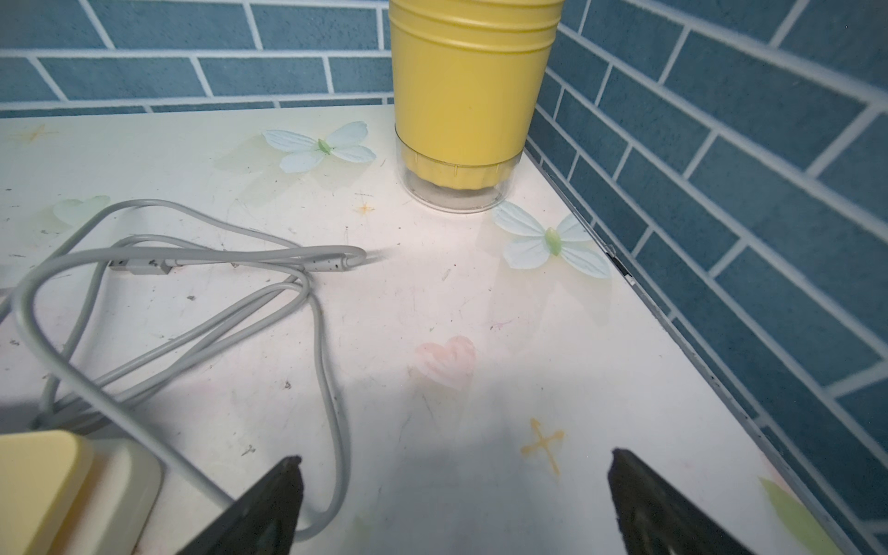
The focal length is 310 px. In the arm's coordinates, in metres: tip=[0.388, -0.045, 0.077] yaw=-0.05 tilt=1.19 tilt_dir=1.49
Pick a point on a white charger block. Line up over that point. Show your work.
White charger block: at (103, 525)
Spot straight below the gripper: (438, 505)
Error right in the picture: about -0.117 m
Error up in the picture: about -0.013 m
Picture right, in the arm's axes = (cos(yaw), sin(yaw)) = (cos(-0.05), sin(-0.05)) = (0.999, -0.050)
Picture up, in the arm's axes = (-sin(yaw), cos(yaw)) = (0.050, 0.999)
Move = error right * picture right + error up * picture up = -0.117 * (0.999, -0.050) + (-0.013) * (0.050, 0.999) = (-0.118, -0.007) m
Goal = tip + move = (0.388, -0.045) + (-0.118, -0.007) = (0.270, -0.052) m
Distance to move = sqrt((-0.118)^2 + (-0.007)^2) = 0.118 m
Lined up already (within 0.02 m)? 0.118 >= 0.02, so no
